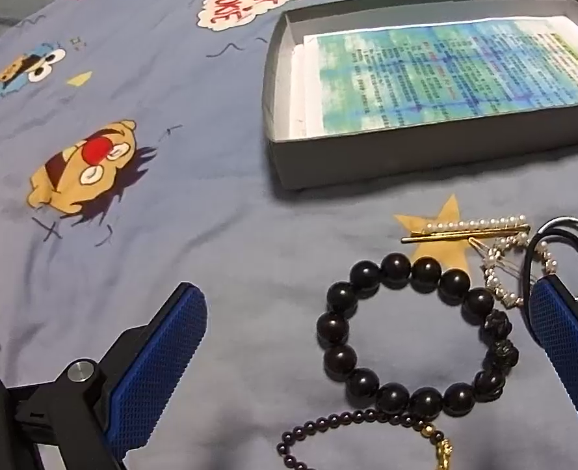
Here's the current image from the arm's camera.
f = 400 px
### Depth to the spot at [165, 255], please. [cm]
21.5

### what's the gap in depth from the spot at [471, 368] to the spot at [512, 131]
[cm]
2.4

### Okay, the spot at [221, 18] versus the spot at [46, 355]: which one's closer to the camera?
spot at [46, 355]

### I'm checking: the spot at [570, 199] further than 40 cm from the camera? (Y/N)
N

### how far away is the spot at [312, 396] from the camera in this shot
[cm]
17.4

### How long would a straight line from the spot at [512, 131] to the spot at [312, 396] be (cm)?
17.0

